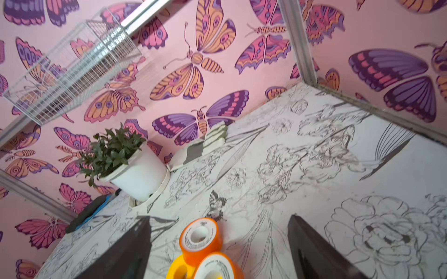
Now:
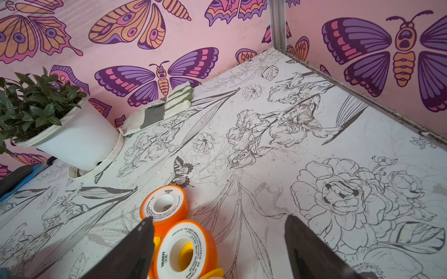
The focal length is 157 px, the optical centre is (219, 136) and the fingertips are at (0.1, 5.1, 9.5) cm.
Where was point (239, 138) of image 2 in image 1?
[269, 173]
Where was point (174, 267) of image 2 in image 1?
out of view
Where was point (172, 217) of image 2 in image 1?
[206, 249]
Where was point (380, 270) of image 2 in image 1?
out of view
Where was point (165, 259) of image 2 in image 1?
out of view
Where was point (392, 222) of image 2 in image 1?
out of view
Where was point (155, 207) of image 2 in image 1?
[192, 238]
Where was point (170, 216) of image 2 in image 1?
[203, 247]
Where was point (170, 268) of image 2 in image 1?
out of view
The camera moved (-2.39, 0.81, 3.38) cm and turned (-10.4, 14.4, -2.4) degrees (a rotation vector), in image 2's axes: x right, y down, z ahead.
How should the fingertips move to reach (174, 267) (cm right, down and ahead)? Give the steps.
In image 1: out of view, so can't triangulate
Depth by eye ≈ 18.4 cm
Right of the camera ≈ -5.2 cm
Down from the camera ≈ 14.4 cm
From the fingertips = (right, down, depth) − fingertips = (-5.2, 14.4, 18.4) − (0.1, 5.1, 9.5) = (-5.3, 9.3, 8.9) cm
Is that point where the fingertips would close? no
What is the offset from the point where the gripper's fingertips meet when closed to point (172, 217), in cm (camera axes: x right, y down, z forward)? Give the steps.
In image 1: (206, 249)
Lens distortion: small
With the camera's turn undone = (206, 249) rotated by (10.4, -14.4, 2.4) degrees = (164, 214)
Disparity in x = 164 − 172 = -8 px, too small to triangulate
Depth by eye ≈ 22.7 cm
Right of the camera ≈ -6.8 cm
Down from the camera ≈ 10.9 cm
From the fingertips = (right, down, depth) − fingertips = (-6.8, 10.9, 22.7) − (0.1, 5.1, 9.5) = (-6.9, 5.8, 13.2) cm
Is that point where the fingertips would close? no
